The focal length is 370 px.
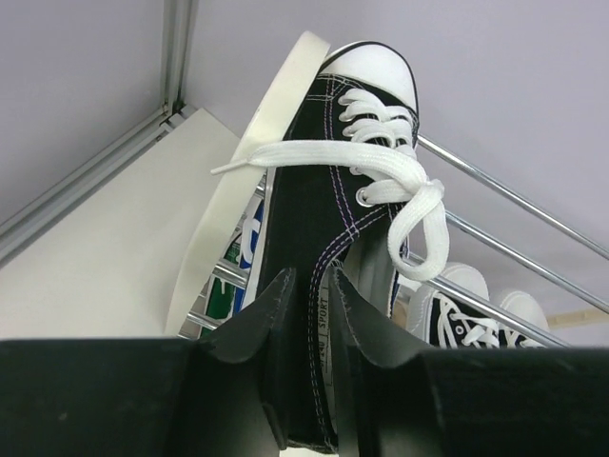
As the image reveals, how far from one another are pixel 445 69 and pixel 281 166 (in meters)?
0.295

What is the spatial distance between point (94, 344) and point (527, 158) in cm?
46.1

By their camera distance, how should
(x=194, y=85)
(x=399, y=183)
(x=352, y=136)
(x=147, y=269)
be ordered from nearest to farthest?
(x=399, y=183)
(x=352, y=136)
(x=147, y=269)
(x=194, y=85)

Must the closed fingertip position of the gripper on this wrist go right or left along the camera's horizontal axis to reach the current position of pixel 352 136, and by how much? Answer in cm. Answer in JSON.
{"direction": "right", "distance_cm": 2.1}

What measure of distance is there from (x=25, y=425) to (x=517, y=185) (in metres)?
0.488

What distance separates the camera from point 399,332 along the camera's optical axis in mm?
82

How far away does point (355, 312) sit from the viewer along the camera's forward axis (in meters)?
0.096

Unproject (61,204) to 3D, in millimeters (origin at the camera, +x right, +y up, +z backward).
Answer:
(-348, 35, -516)

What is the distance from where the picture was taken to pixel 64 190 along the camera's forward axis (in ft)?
1.725

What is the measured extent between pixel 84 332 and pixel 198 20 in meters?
0.442

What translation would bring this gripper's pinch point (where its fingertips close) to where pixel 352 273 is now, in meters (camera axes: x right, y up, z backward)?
(0.018, -0.001, -0.018)

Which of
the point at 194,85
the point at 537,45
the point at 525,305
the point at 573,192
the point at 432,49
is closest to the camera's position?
the point at 537,45

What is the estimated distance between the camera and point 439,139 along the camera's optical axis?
443 mm

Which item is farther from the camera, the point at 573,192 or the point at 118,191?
the point at 118,191

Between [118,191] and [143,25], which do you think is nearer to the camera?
[143,25]

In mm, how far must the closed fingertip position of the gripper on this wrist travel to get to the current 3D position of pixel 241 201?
53

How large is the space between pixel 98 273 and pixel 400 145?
46.3cm

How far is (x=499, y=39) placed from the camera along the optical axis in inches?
13.33

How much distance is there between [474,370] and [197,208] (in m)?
0.582

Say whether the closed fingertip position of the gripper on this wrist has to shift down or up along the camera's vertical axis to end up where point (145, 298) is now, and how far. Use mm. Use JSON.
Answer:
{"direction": "down", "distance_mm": 76}

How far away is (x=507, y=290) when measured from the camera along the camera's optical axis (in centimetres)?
44.9

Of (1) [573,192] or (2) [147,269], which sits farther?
(2) [147,269]

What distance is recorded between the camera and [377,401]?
0.051 m

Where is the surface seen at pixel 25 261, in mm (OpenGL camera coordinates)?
(-363, -41, -470)

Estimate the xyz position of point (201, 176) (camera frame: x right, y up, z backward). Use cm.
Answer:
(-17.6, 8.5, -60.4)

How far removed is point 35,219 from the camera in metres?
0.497

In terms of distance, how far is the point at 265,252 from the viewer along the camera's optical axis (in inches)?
6.81
